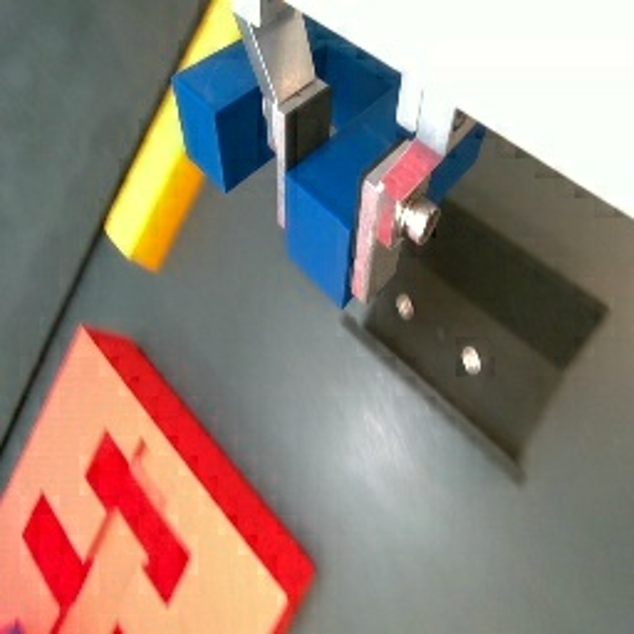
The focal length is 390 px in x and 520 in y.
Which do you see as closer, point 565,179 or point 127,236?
point 565,179

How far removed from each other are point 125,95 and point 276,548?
339 mm

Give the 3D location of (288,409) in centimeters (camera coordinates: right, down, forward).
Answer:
(-1.6, 5.2, 30.0)

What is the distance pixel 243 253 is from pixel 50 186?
202mm

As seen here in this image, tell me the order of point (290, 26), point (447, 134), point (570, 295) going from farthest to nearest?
point (570, 295) > point (290, 26) > point (447, 134)

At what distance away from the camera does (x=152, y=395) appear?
0.308 metres

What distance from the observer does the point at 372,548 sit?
26.6 cm

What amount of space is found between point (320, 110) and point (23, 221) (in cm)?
35.8

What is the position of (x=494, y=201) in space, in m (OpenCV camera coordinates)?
(0.127, -0.061, 0.266)

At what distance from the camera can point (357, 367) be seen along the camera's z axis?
0.285m

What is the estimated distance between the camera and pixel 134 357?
33.8 centimetres

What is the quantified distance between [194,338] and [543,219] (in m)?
0.277

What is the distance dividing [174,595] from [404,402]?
18.3 centimetres

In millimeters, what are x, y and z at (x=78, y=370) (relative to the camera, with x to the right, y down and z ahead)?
(-187, 31, 310)

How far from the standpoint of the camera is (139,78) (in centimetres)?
37.4

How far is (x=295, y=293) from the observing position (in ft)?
1.019

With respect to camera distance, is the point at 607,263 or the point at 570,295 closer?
the point at 570,295

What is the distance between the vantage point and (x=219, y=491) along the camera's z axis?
0.268 metres

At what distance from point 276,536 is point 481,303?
0.184 m

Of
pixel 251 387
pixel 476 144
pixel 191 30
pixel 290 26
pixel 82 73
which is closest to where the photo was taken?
pixel 290 26

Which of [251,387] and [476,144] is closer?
[476,144]

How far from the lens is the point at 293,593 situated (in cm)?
23.8

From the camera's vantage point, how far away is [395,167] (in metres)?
0.114
